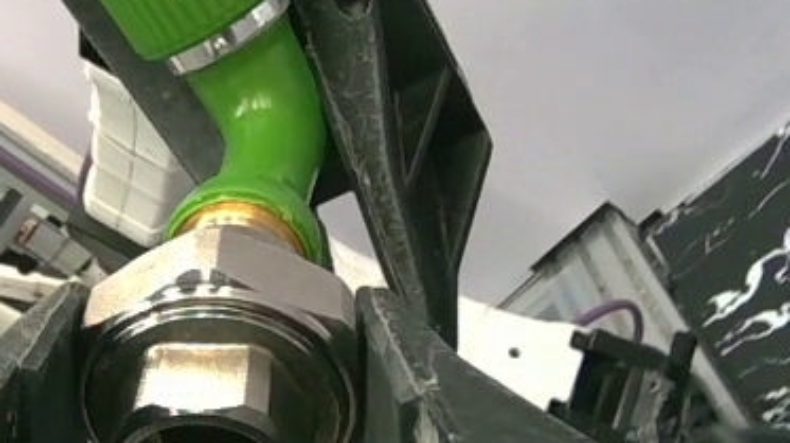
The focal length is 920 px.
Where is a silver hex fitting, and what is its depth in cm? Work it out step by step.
Location: (223, 369)
Opposite edges: (83, 386), (358, 386)
Size in pixels = 358 − 83 = 275 px
Physical size ≈ 3.7 cm
Distance from the camera = focal length × physical size ÷ size in pixels = 920 × 3.7 ÷ 275 = 12.4 cm
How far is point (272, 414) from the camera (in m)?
0.114
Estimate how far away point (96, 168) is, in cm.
50.6
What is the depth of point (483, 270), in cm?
88.4
